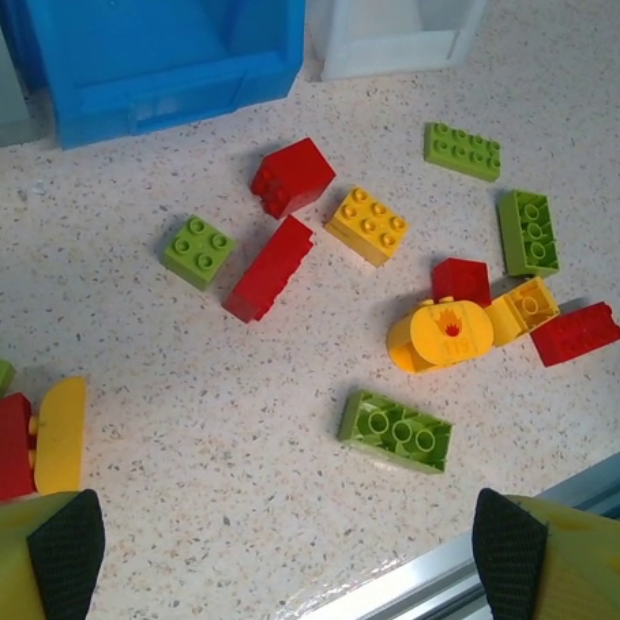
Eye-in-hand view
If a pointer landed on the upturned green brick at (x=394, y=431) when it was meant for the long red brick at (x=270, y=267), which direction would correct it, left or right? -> left
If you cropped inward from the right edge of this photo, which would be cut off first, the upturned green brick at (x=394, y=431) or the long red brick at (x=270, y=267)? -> the upturned green brick
